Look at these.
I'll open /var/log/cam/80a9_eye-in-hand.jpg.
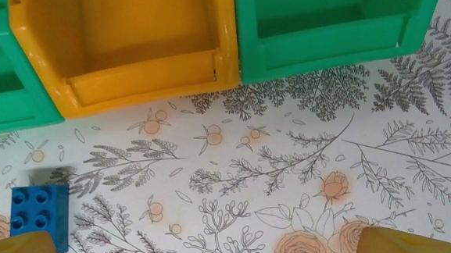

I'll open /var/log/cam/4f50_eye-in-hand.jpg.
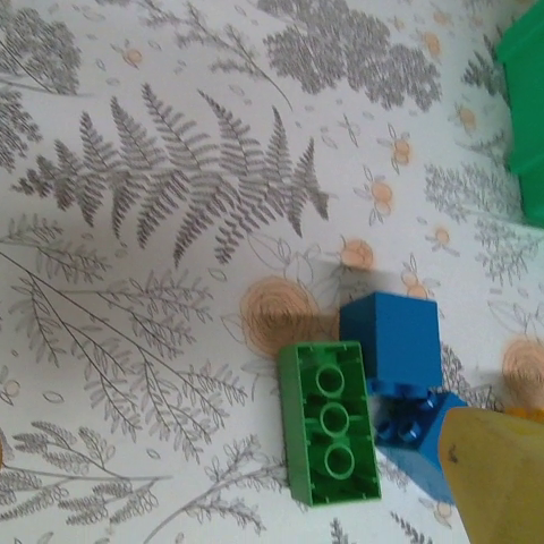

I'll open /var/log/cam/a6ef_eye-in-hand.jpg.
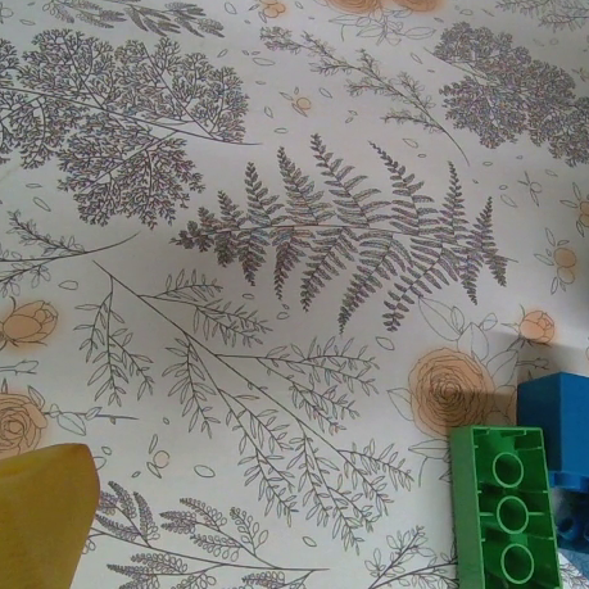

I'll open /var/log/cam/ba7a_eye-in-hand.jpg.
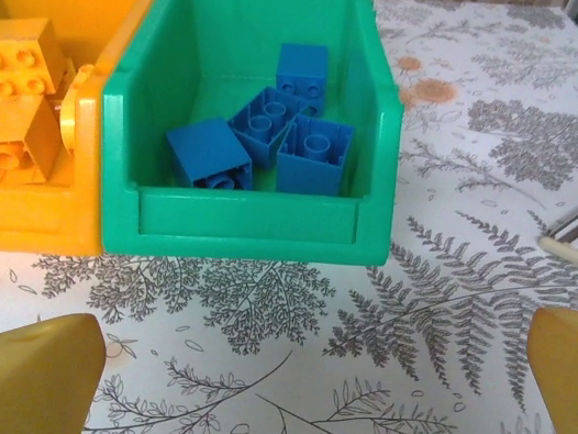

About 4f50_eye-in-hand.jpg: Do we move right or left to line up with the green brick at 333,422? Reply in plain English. Right, I think.
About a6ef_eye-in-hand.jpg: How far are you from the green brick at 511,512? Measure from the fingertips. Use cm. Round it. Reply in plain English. Approximately 13 centimetres.
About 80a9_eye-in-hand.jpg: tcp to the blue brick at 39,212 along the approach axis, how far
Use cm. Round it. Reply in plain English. It's 9 centimetres.
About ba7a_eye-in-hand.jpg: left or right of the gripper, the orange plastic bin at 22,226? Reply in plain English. Left!
